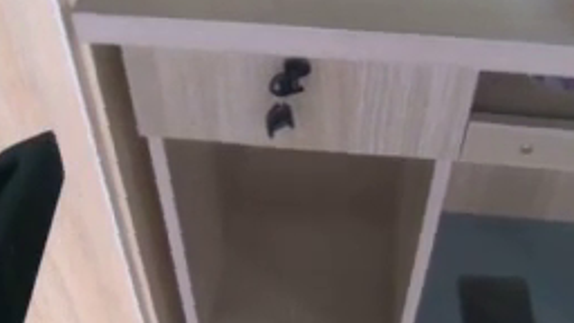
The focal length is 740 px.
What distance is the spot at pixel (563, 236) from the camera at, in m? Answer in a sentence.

The spot at pixel (563, 236) sits 1.210 metres from the camera.

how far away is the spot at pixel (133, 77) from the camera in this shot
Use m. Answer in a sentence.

Looking through the camera, the spot at pixel (133, 77) is about 0.601 metres away.

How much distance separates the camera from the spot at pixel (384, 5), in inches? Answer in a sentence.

Measured from the camera, the spot at pixel (384, 5) is 22.0 inches away.

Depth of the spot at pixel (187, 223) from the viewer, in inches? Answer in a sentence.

Seen from the camera, the spot at pixel (187, 223) lies at a depth of 31.5 inches.

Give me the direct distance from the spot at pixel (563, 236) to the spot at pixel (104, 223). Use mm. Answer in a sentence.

The straight-line distance between the spot at pixel (563, 236) and the spot at pixel (104, 223) is 797 millimetres.

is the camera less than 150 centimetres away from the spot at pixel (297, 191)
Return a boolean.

True

